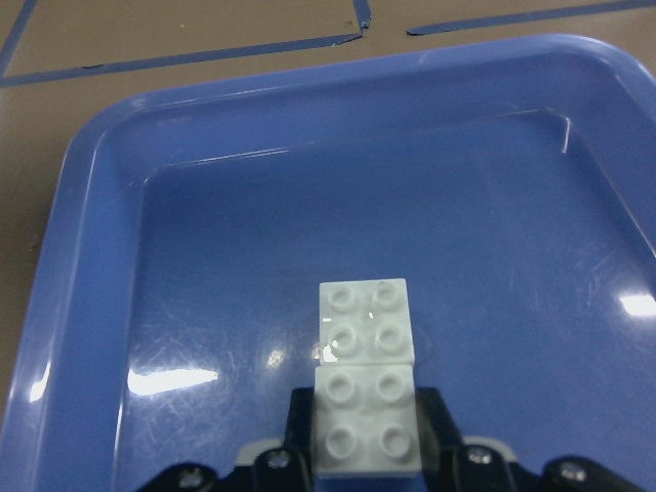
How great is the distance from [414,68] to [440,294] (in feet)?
0.363

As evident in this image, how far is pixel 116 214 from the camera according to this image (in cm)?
21.6

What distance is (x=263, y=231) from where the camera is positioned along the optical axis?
21.7cm

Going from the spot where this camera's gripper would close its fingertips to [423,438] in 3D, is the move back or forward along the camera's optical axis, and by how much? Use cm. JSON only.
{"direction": "back", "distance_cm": 2.1}

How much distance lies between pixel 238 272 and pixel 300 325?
0.038 metres

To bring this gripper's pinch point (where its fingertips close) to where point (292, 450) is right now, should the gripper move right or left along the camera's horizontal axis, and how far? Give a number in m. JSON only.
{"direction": "left", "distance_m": 0.021}

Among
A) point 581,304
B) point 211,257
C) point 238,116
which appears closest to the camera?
point 581,304

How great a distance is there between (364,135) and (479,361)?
12.7 cm

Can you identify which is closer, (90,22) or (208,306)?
(208,306)

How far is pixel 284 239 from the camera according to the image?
21.4 centimetres

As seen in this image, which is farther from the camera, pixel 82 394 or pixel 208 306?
pixel 208 306

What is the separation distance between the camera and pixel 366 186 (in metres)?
0.228

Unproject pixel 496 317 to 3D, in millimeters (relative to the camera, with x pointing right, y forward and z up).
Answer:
(65, 185, -28)

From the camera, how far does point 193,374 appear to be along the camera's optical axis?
18.1 centimetres

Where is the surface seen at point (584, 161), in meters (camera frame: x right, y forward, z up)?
(0.121, 0.226, 0.040)

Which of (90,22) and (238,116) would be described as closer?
(238,116)

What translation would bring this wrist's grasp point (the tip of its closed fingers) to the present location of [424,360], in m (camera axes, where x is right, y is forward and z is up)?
(0.024, 0.018, 0.015)

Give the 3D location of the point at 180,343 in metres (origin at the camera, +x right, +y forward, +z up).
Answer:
(-0.059, 0.189, -0.039)

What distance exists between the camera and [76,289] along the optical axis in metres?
0.178

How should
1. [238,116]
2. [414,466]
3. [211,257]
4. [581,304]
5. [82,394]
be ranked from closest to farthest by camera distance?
[414,466] → [82,394] → [581,304] → [211,257] → [238,116]

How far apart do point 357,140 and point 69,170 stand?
0.135 meters

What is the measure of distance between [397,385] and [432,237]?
7.9cm

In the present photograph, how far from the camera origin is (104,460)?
0.163 meters

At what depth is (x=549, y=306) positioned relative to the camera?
0.186 m

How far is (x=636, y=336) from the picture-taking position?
0.177 m

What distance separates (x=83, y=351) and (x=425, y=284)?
132 mm

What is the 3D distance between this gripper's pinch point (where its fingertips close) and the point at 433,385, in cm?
2.9
